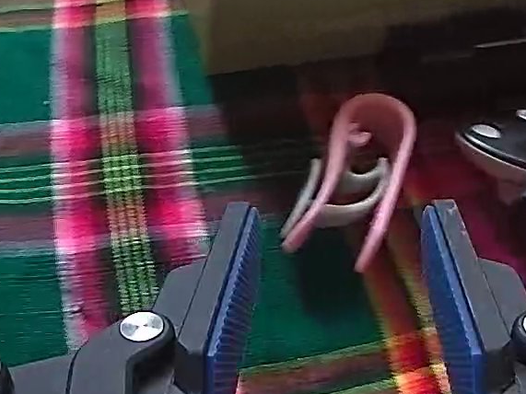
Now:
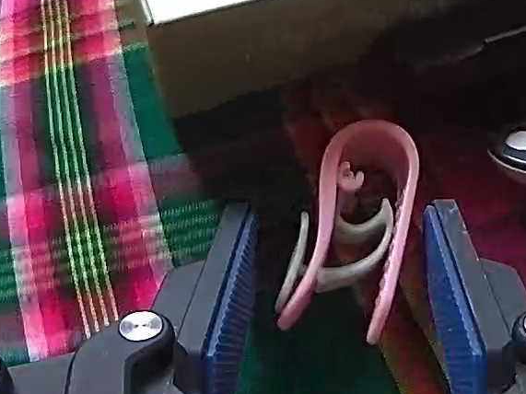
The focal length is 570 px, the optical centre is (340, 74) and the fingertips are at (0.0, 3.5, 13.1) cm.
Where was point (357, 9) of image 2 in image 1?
[377, 5]
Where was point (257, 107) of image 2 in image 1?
[281, 78]
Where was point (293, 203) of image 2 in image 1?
[304, 155]
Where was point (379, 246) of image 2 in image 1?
[373, 194]
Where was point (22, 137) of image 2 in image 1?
[71, 72]
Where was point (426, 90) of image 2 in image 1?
[424, 82]
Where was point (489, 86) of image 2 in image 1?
[476, 85]
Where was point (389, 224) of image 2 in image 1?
[383, 177]
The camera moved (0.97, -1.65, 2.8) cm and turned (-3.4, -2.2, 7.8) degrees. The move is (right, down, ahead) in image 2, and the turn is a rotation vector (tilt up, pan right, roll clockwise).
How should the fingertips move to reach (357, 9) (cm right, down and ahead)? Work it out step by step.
Same point in image 1: (377, 5)
Lens distortion: small
Without the rotation = (377, 5) rotated by (3.4, 2.2, -7.8) degrees = (387, -36)
Shift in y = -36 - 9 = -45 px
Pixels from centre = -36 - 74 = -110 px
Depth = (focal length * move down - pixels from centre * move ahead) / shift = (570 * (-1.65) - (-110) * 2.8) / (-45) = (-940.5 - (-308)) / (-45) = -632.5 / (-45) = 14.1 cm
Right of the camera = (x - centre x) * depth / focal length = (357 - 340) * 14.1 / 570 = 0.4 cm
Down from the camera = (y - centre y) * depth / focal length = (9 - 74) * 14.1 / 570 = -1.6 cm
Offset = (right, down, depth) - fingertips = (0.4, -1.6, 14.1) - (0.0, 3.5, 13.1) = (0.4, -5.1, 1.0) cm
Between the fingers? no
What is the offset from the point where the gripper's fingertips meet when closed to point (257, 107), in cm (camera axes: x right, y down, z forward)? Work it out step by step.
Same point in image 1: (281, 78)
Lens distortion: small
Without the rotation = (281, 78) rotated by (3.4, 2.2, -7.8) degrees = (302, 51)
Shift in y = 51 - 107 = -56 px
Pixels from centre = 51 - 74 = -23 px
Depth = (focal length * move down - pixels from centre * move ahead) / shift = (570 * (-1.65) - (-23) * 2.8) / (-56) = (-940.5 - (-64.4)) / (-56) = -876.1 / (-56) = 15.6 cm
Right of the camera = (x - centre x) * depth / focal length = (257 - 340) * 15.6 / 570 = -2.3 cm
Down from the camera = (y - centre y) * depth / focal length = (107 - 74) * 15.6 / 570 = 0.9 cm
Offset = (right, down, depth) - fingertips = (-2.3, 0.9, 15.6) - (0.0, 3.5, 13.1) = (-2.3, -2.6, 2.5) cm
Between the fingers? no
